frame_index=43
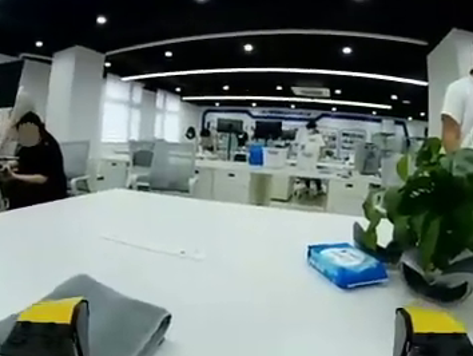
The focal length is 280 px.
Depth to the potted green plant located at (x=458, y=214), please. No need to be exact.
Looks like 0.3m.
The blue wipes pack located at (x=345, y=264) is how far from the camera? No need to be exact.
0.5m or so.
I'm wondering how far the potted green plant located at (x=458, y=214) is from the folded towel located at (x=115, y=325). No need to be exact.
It's about 0.5m.
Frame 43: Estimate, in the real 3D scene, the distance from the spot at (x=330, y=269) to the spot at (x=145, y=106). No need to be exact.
Best guess: 5.7m.
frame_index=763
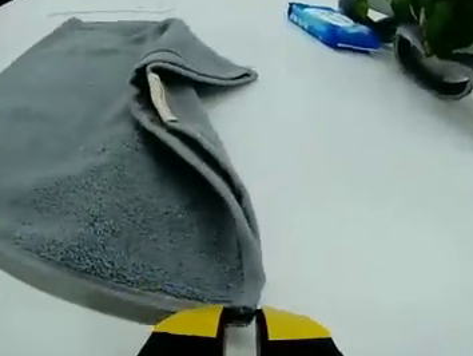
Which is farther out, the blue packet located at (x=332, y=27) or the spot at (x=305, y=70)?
It would be the blue packet located at (x=332, y=27).
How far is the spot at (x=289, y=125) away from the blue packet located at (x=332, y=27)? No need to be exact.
I'd say 0.3m.
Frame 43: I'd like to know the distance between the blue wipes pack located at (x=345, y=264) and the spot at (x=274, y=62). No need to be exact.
Around 4.9m.
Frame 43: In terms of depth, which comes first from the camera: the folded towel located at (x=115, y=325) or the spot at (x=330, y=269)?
Looks like the folded towel located at (x=115, y=325).
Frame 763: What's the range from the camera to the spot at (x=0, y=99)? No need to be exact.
About 0.2m from the camera.
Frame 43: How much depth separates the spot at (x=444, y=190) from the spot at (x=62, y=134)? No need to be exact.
About 3.2m.
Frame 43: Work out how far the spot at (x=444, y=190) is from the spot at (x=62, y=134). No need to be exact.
Roughly 4.3m.
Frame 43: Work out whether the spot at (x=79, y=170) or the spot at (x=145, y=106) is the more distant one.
I'd go with the spot at (x=145, y=106).
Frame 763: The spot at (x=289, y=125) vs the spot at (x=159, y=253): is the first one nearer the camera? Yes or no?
No.
